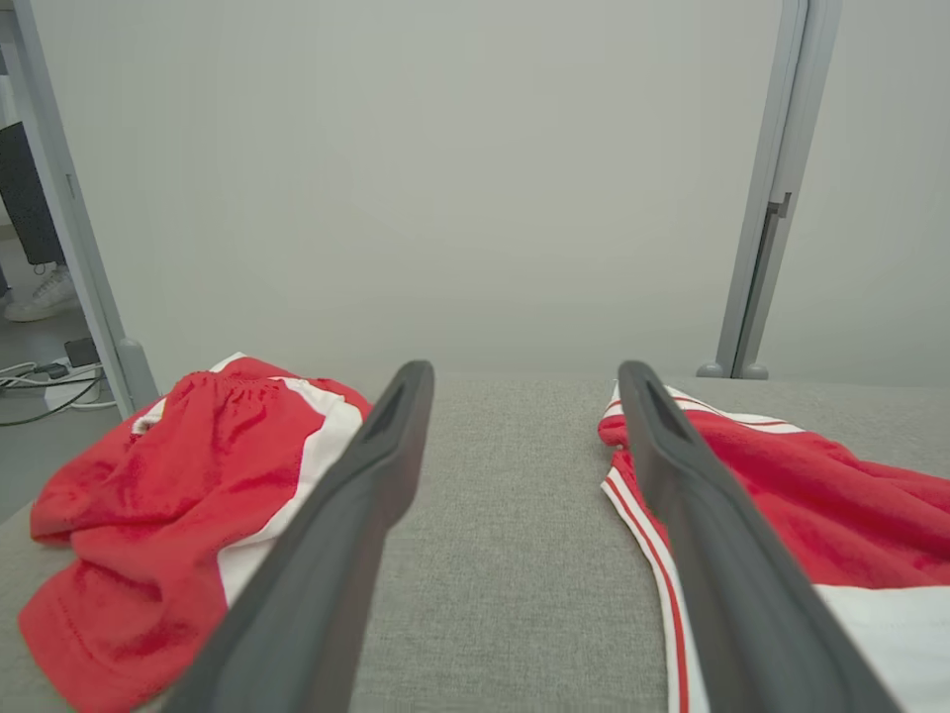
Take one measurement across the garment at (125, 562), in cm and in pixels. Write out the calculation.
Actual size ≈ 23.9 cm
Edge pixels: (45, 674), (269, 364)
Size in the image = √((269 - 45)² + (674 - 364)²) = 382 px
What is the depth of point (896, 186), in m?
0.63
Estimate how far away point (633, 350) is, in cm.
74.8
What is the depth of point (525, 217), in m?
0.67
